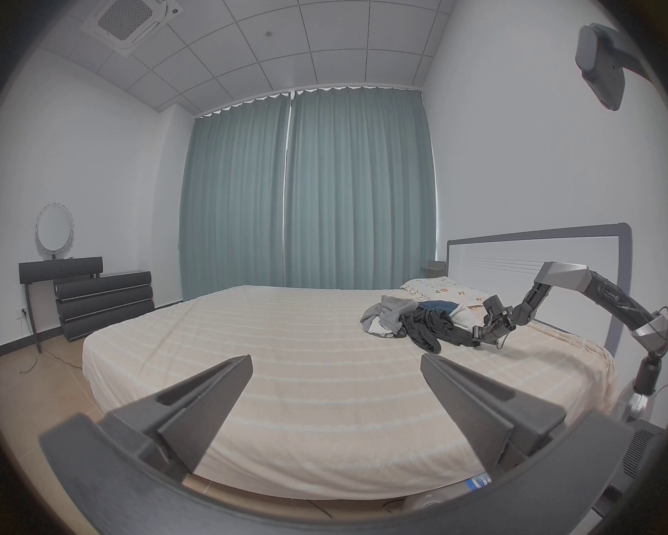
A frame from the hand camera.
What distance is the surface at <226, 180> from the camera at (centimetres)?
The depth is 201 centimeters.
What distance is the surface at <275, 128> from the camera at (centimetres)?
The depth is 190 centimeters.
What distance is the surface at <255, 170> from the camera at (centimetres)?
The depth is 197 centimeters.
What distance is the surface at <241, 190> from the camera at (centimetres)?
The depth is 201 centimeters.
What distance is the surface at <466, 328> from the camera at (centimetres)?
The depth is 65 centimeters.
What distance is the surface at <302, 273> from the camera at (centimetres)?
The depth is 202 centimeters.
